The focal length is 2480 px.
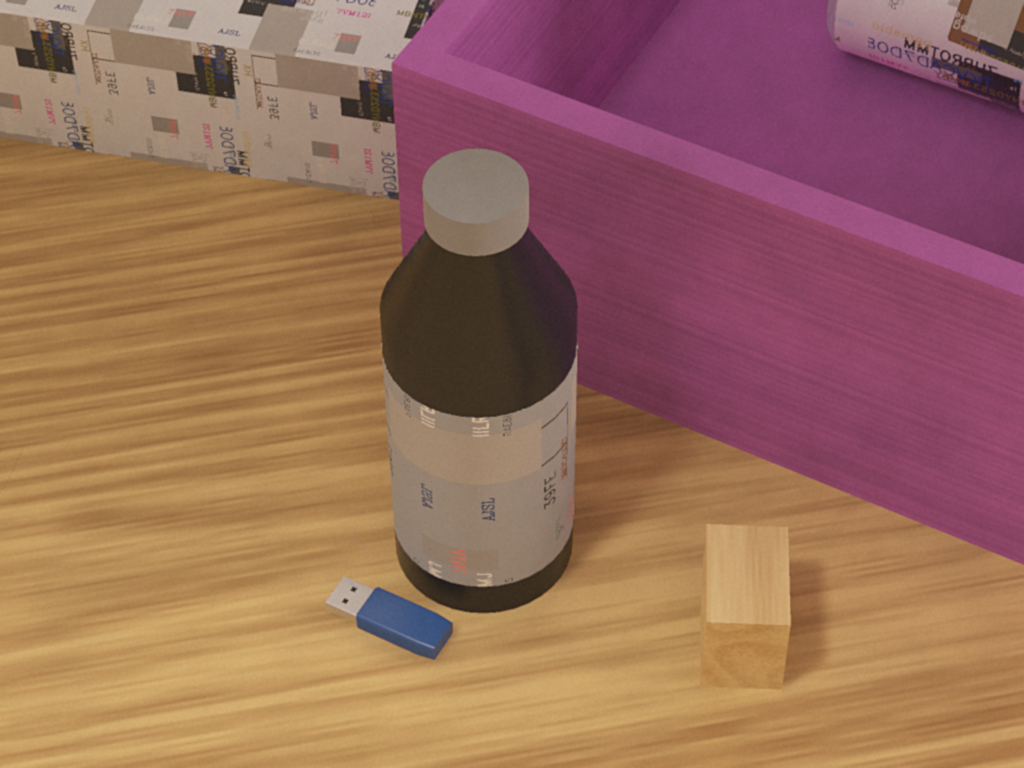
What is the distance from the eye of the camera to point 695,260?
0.795m

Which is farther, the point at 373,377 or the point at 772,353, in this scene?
the point at 373,377

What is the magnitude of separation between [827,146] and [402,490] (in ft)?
0.844

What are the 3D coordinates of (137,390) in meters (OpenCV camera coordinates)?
(-0.131, 0.002, 0.871)

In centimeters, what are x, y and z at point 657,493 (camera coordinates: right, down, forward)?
(4.9, 3.7, 83.9)

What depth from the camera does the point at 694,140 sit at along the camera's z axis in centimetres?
94.7

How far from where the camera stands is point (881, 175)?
36.78 inches

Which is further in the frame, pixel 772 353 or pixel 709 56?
pixel 709 56

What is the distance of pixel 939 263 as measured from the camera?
74.3 cm

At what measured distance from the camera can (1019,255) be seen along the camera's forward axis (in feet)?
2.974

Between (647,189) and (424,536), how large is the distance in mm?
130

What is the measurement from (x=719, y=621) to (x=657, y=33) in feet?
1.017

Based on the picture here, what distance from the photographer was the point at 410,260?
0.724 meters

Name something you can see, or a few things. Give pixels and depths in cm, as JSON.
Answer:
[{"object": "block", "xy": [745, 606], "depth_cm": 76.5}, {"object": "bottle", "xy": [480, 393], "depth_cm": 72.4}]

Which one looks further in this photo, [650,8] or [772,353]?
[650,8]

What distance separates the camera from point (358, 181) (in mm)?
928

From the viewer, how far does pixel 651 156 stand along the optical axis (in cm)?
77.4

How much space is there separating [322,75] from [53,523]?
0.188 metres
